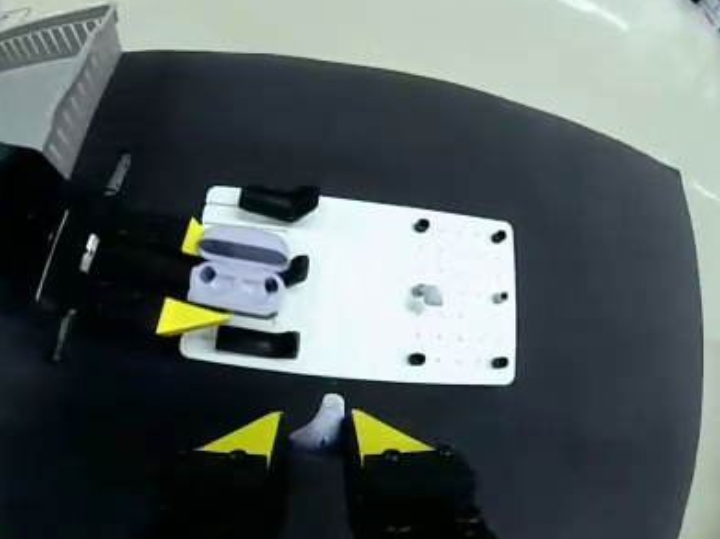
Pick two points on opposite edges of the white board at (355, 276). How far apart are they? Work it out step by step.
Actual size ≈ 15.5 cm
Edge pixels: (346, 377), (363, 203)
Apparent size = √((363 - 346)² + (377 - 203)²) = 175 px
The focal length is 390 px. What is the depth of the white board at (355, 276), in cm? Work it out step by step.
Distance from the camera = focal length · actual size / apparent size = 390 · 15.5 / 175 = 34.5 cm
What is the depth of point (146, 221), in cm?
20.6
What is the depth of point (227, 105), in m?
0.376
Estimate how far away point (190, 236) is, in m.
0.198
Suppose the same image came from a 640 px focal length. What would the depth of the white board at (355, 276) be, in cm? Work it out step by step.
Distance from the camera = focal length · actual size / apparent size = 640 · 15.5 / 175 = 56.7 cm
